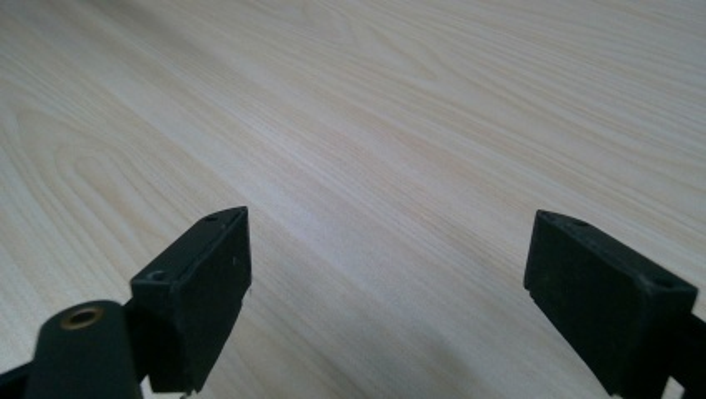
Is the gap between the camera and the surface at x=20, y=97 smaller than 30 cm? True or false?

True.

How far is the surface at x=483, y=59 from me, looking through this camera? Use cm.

23.1

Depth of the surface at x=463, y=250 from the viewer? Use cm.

14.8

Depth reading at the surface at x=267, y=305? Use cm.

13.2

